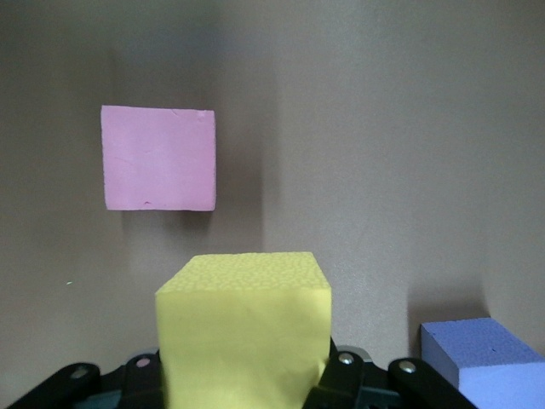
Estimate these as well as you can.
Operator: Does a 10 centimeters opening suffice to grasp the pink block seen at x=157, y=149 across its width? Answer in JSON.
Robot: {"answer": true}
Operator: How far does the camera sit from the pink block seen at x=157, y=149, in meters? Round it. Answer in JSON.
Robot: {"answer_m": 0.19}
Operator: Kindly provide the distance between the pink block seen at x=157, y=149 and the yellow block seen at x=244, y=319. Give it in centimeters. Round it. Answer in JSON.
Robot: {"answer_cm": 12}
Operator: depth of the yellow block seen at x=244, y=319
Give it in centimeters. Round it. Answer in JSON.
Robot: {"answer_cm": 11}
